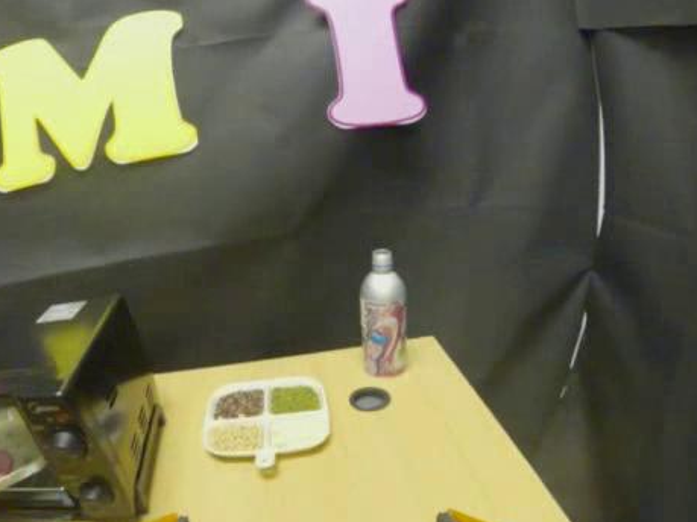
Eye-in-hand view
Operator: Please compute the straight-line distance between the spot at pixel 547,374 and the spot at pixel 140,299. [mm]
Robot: 836mm.
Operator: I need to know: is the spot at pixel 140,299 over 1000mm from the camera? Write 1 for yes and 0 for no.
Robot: 0
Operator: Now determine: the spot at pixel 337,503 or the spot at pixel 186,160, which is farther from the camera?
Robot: The spot at pixel 186,160.
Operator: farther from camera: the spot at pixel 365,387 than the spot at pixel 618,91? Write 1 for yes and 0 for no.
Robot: 0
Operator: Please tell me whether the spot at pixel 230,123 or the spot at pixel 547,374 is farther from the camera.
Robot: The spot at pixel 547,374.
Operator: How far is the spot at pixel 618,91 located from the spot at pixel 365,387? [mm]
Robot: 748mm.
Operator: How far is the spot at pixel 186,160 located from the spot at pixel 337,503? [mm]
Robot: 597mm.
